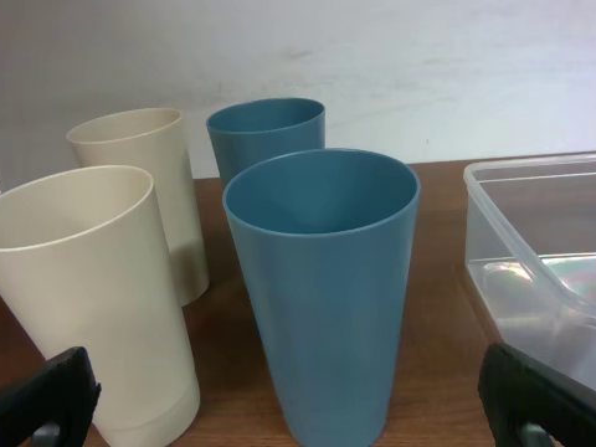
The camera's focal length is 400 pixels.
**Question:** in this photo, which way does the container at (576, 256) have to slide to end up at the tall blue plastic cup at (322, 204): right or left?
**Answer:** left

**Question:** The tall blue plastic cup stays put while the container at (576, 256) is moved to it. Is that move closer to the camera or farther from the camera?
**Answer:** closer

